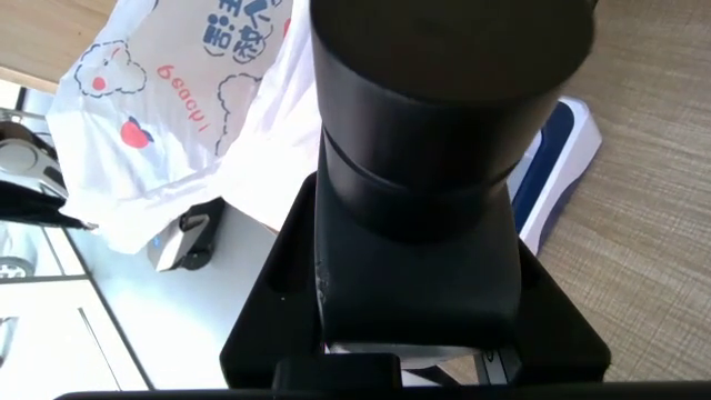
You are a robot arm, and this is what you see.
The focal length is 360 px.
From the bag seen at (189, 100) to the spot at pixel (53, 270) it is 343.0 centimeters.
Of the bag seen at (189, 100) and the spot at pixel (472, 102), the more distant from the viewpoint is the bag seen at (189, 100).
Judging by eye, the spot at pixel (602, 91) is 22.1 centimeters from the camera.
Ranking the scanner seen at (563, 153) and the spot at pixel (91, 375) by depth, the farther comes out as the spot at pixel (91, 375).
When the spot at pixel (53, 270) and the spot at pixel (194, 182) are compared by camera distance, the farther is the spot at pixel (53, 270).
